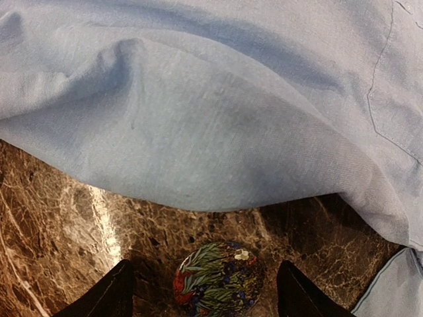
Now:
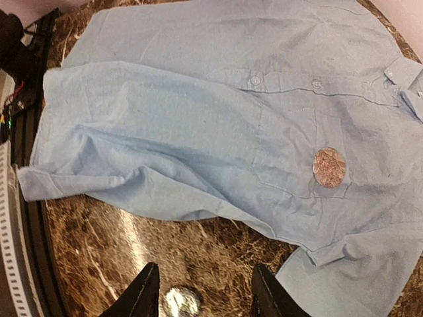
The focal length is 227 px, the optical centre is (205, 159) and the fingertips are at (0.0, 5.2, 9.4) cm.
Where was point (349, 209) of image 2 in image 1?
out of view
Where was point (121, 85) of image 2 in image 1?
out of view
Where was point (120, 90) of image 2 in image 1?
out of view
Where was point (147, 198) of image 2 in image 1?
[135, 143]
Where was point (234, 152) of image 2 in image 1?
[344, 61]
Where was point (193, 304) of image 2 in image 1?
out of view
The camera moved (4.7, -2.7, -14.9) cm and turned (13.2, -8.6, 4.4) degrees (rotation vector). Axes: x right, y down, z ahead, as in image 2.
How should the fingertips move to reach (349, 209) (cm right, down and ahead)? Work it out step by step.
Same point in image 1: out of view, so can't triangulate
Estimated depth ~ 21.9 cm
Right of the camera ~ 16.5 cm
Down from the camera ~ 5.7 cm
Offset = (right, down, depth) - fingertips = (16.5, 5.7, 21.9) - (0.0, 5.2, 9.4) = (16.5, 0.5, 12.5) cm
Would the fingertips close on that exact spot? no
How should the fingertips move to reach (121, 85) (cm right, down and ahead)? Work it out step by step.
Same point in image 1: out of view, so can't triangulate
Estimated depth ~ 26.6 cm
Right of the camera ~ -10.6 cm
Down from the camera ~ -9.4 cm
Offset = (right, down, depth) - fingertips = (-10.6, -9.4, 26.6) - (0.0, 5.2, 9.4) = (-10.6, -14.6, 17.2) cm
Would the fingertips close on that exact spot? no
